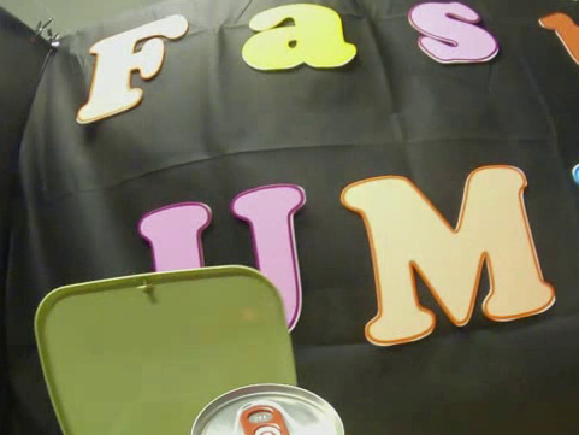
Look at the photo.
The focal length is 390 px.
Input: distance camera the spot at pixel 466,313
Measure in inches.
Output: Its depth is about 22.1 inches.
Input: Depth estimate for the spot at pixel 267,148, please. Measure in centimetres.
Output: Around 68.0 centimetres.
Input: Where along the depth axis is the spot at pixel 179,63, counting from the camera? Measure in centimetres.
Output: Close to 76.5 centimetres.
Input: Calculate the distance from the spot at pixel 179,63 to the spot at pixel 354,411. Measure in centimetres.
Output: Roughly 85.6 centimetres in a straight line.
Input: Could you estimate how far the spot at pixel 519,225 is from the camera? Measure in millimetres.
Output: The camera is 588 millimetres from the spot at pixel 519,225.
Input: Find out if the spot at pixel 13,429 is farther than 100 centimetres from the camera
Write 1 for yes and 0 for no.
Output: 0
